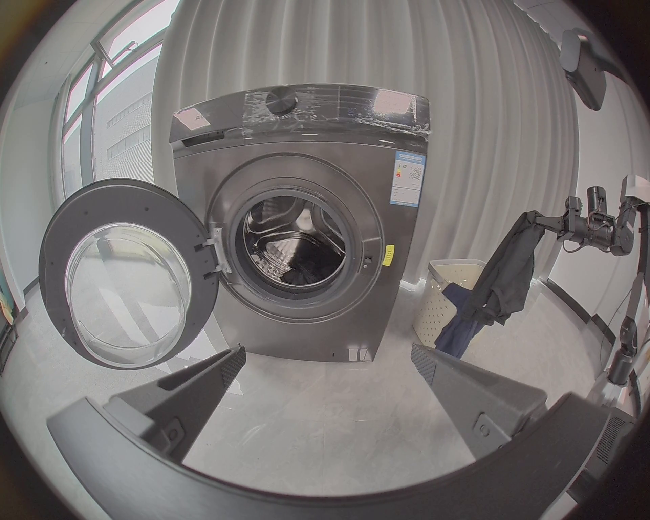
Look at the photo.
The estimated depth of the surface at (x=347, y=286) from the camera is 46.3 centimeters.
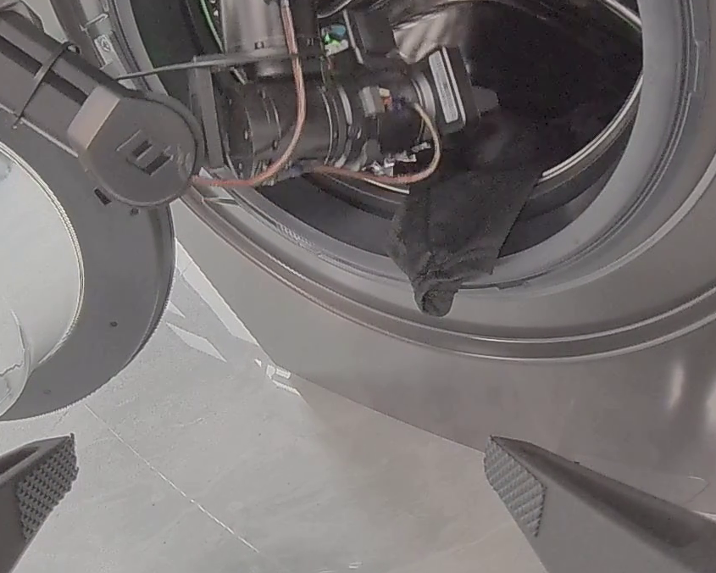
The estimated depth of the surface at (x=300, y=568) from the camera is 48.8 centimeters.
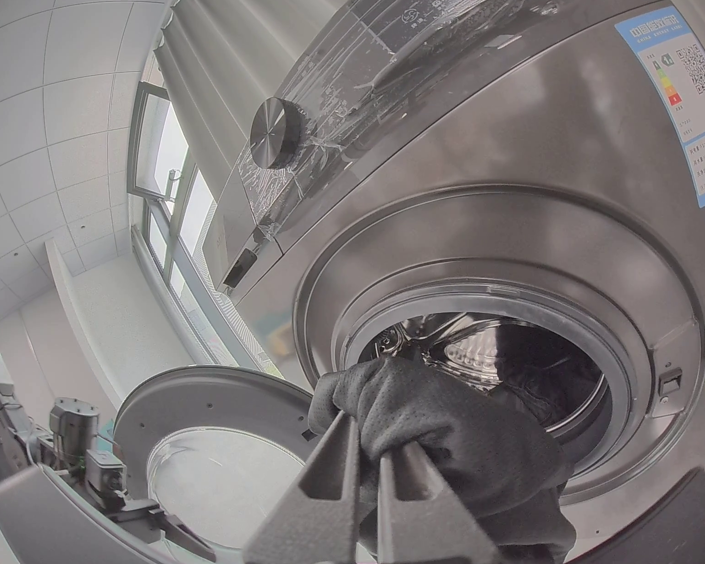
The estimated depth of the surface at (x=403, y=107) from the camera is 12.3 centimeters.
